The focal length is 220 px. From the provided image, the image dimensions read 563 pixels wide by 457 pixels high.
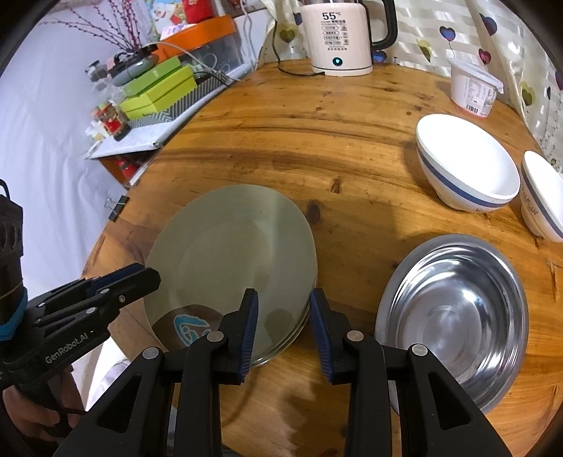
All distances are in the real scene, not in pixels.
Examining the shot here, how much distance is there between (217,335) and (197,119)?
1.443 ft

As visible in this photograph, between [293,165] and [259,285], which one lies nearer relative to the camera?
[259,285]

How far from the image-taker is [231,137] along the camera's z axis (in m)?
0.296

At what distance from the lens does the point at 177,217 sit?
190 millimetres

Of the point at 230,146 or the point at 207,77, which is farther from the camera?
the point at 207,77

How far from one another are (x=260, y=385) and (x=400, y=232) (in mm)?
168

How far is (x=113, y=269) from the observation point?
230 millimetres

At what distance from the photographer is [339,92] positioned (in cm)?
30.8

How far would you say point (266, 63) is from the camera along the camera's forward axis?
1.679ft

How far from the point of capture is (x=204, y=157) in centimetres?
28.7

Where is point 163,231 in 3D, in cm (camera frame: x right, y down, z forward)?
(-11.2, -0.7, 18.4)

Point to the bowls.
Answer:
(465,165)

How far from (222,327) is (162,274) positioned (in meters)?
0.115

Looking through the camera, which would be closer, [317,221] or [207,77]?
[317,221]

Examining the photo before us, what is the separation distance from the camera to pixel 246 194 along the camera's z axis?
0.584 ft

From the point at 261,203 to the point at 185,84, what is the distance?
20.66 inches

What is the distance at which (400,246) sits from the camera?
6.31 inches

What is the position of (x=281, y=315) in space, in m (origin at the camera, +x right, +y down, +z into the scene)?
(0.000, 0.047, 0.127)
